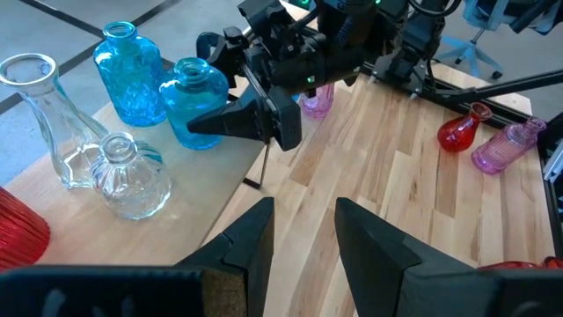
[request] Along the line the hand is pointing, how far ahead of the fingertips does the blue vase located at (127, 60) lie?
(1) 400 mm
(2) 201 mm
[reply] (2) 201 mm
[request] Check: the blue vase located at (127, 60) lies to the left of the end effector?
(1) No
(2) Yes
[reply] (2) Yes
[request] The blue vase located at (127, 60) relative to the end effector axis, up/down, as seen from the wrist camera?
(1) 53 mm down
(2) 53 mm up
[reply] (2) 53 mm up
